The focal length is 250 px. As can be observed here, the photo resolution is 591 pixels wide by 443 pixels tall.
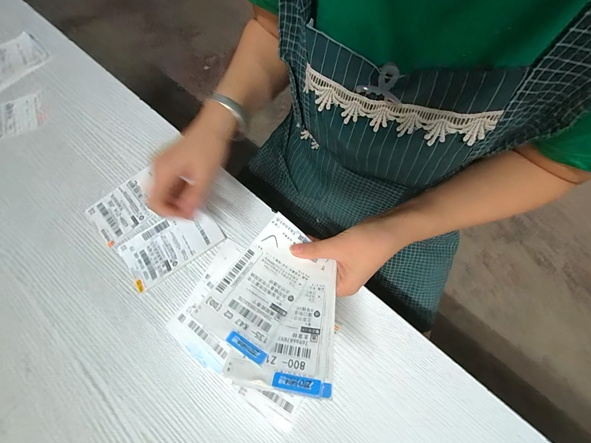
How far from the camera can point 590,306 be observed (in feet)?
2.883

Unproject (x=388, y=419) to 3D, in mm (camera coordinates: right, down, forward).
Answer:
(106, 225, 284)

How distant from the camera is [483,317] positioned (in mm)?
884

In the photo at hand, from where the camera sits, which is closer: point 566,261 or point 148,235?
point 148,235

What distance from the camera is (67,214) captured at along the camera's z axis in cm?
36.2

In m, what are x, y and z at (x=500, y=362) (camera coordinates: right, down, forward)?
(0.707, 0.487, 0.862)

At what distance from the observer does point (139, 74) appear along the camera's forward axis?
1253mm

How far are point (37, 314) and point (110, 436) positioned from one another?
179 mm

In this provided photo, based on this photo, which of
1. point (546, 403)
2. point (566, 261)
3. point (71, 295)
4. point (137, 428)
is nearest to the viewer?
point (137, 428)

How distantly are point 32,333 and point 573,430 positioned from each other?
140.4 centimetres

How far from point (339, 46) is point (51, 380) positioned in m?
0.489

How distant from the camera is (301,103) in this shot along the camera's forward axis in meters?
0.293

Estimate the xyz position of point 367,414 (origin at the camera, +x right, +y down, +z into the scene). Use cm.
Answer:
(8.2, 22.0, 28.5)

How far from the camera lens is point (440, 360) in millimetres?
295

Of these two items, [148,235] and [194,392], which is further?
[148,235]

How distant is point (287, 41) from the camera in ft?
0.819

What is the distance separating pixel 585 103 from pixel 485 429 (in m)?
0.327

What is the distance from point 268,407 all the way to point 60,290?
1.012 ft

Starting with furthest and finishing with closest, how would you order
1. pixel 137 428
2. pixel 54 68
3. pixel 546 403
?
1. pixel 546 403
2. pixel 54 68
3. pixel 137 428

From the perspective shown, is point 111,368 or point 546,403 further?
point 546,403

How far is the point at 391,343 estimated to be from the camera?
305 mm

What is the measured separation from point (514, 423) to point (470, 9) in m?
0.398

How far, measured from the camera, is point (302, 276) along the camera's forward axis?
25.8 cm
